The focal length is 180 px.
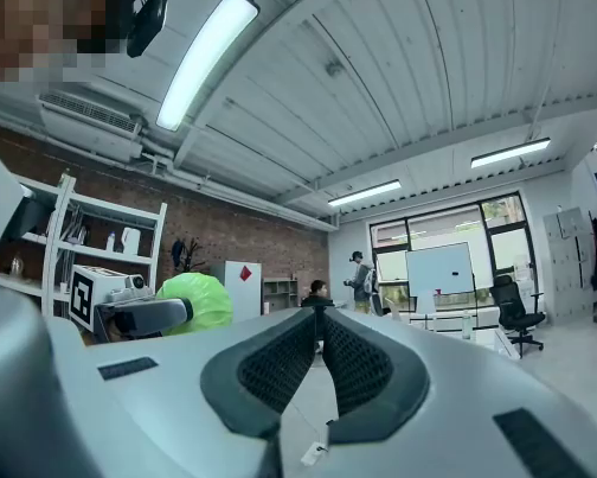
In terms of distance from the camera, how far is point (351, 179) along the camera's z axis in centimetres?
248.1

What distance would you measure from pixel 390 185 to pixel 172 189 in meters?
3.155

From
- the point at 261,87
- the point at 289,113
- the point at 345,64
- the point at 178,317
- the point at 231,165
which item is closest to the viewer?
the point at 178,317

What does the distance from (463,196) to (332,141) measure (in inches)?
125.37

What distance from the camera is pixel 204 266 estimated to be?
2.512 metres

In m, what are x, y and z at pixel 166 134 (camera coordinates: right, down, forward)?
(-1.649, -1.225, 1.733)

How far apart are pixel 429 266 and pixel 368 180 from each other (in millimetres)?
2002

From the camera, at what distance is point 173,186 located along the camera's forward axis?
2.288m

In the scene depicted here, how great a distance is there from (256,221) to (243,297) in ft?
4.989

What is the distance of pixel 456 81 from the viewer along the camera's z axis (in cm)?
91.1

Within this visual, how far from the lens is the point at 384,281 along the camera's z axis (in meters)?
4.116

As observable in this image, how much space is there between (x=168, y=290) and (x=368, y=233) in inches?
180.47

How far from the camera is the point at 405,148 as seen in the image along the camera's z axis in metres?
1.922

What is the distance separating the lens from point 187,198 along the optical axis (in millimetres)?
2437

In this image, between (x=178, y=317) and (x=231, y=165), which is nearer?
(x=178, y=317)

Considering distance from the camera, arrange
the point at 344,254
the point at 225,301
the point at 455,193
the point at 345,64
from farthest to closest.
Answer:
the point at 344,254
the point at 455,193
the point at 345,64
the point at 225,301

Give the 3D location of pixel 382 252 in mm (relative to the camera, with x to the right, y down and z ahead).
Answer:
(2086, 354, 4218)

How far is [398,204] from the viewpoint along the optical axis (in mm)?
3680

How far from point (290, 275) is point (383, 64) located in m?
3.652

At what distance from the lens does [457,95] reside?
3.438 ft

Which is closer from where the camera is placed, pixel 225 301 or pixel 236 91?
pixel 225 301

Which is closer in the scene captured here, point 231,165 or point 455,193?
point 231,165

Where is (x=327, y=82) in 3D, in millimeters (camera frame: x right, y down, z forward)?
(231, -1374, 1228)
